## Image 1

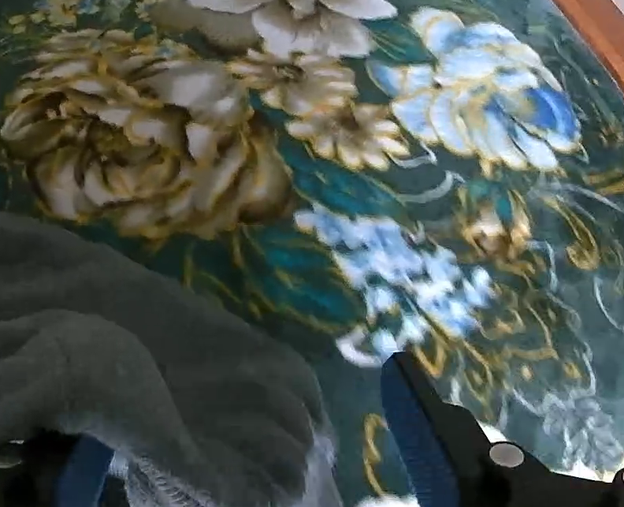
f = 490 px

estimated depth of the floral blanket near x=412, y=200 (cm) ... 31.8
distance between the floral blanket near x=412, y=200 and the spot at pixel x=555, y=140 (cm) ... 15.9
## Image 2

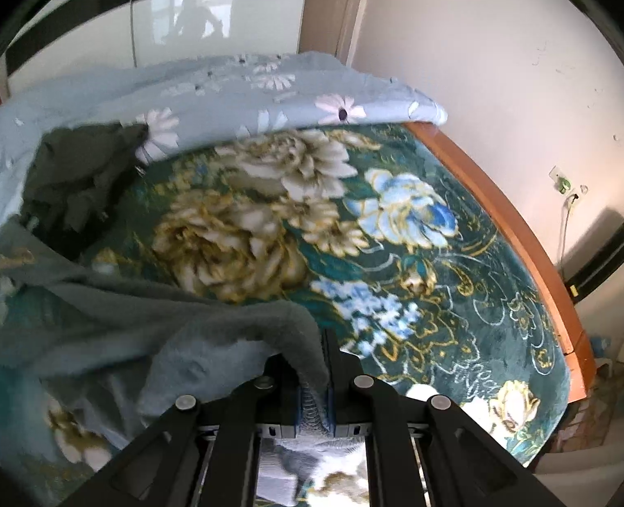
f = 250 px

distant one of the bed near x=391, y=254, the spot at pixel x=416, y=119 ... spot at pixel x=416, y=119
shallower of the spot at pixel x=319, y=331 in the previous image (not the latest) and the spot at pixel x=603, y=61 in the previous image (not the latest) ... spot at pixel x=319, y=331 in the previous image (not the latest)
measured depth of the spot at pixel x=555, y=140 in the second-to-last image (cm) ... 36.7
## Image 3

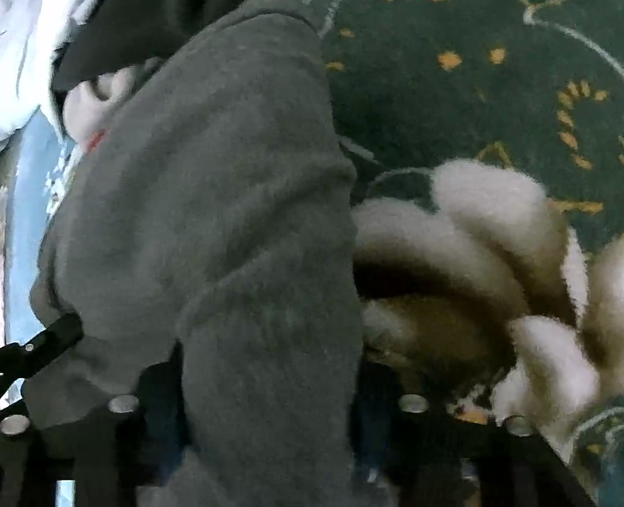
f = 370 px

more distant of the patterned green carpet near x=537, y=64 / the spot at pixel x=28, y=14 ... spot at pixel x=28, y=14
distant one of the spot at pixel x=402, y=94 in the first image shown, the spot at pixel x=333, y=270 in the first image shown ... spot at pixel x=402, y=94 in the first image shown
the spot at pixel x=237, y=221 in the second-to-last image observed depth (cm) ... 33.4
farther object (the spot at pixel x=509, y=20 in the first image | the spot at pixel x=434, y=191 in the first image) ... spot at pixel x=509, y=20 in the first image
